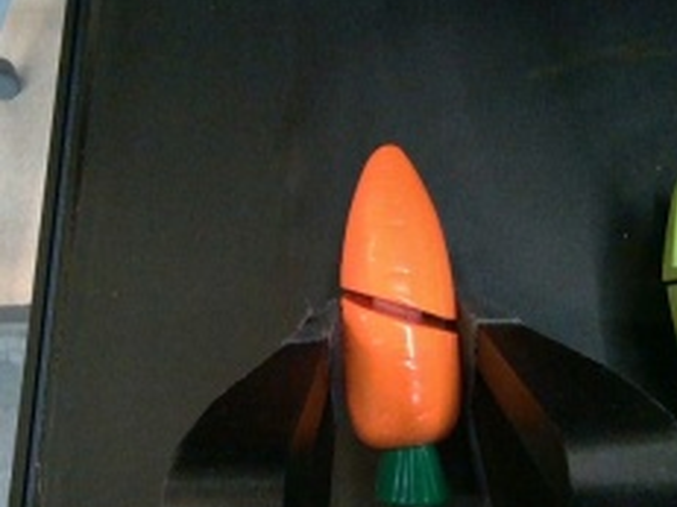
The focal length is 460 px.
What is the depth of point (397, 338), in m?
0.124
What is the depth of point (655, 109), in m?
0.165
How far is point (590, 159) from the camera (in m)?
0.165
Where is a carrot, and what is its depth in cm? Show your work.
Pixel: (397, 282)
Opposite edges: (345, 328), (453, 322)
Size in the image = sqrt((453 - 345)^2 + (328 - 322)^2) = 108 px
Physical size ≈ 3.1 cm
Depth = focal length * physical size / size in the image = 460 * 3.1 / 108 = 13.2 cm
